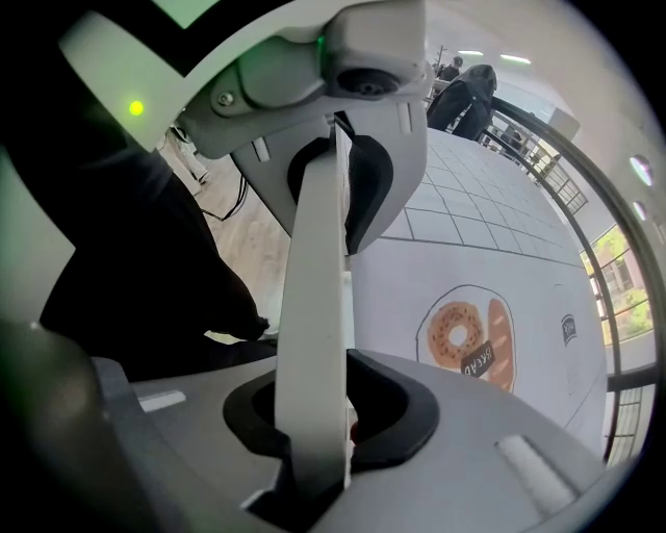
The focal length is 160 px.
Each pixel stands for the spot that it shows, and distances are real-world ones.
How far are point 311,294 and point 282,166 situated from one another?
2.52 inches

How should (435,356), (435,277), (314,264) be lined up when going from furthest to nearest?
(435,277) → (435,356) → (314,264)

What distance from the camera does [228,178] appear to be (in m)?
1.506

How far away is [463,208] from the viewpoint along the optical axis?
0.601 feet

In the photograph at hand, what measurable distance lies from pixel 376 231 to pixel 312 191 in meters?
0.056

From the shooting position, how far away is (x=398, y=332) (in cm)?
11.7

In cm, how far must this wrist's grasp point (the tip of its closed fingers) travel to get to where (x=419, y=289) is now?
9.6

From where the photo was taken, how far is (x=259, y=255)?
103.5cm

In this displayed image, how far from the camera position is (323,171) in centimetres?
8.8

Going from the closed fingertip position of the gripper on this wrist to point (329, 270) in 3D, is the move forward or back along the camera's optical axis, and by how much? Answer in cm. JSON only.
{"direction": "back", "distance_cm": 5.0}

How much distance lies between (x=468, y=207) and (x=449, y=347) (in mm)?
208

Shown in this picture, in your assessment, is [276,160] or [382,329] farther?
[382,329]

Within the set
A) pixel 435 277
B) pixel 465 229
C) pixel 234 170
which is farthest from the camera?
pixel 234 170

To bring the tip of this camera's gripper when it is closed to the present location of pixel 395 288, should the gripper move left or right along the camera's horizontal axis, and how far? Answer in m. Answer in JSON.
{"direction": "right", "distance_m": 0.063}

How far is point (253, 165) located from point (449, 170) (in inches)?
13.50

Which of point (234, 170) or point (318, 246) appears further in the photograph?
point (234, 170)

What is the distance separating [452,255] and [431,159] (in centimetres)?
23.8

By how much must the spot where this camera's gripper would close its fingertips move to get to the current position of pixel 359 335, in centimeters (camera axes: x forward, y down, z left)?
(1.1, -0.1, -2.8)

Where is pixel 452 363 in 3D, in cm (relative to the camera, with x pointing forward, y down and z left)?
(10.1, 7.9, -10.0)

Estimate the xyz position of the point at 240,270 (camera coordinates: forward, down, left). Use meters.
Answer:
(0.990, 0.004, 0.633)

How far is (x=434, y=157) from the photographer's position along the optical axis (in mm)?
254

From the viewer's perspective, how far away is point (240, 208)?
1248 mm

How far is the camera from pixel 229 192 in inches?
54.04

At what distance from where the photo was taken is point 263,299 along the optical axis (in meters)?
0.905

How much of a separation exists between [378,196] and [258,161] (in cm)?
6.8

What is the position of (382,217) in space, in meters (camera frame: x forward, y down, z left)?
(0.100, -0.035, -0.033)

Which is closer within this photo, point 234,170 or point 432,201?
point 432,201
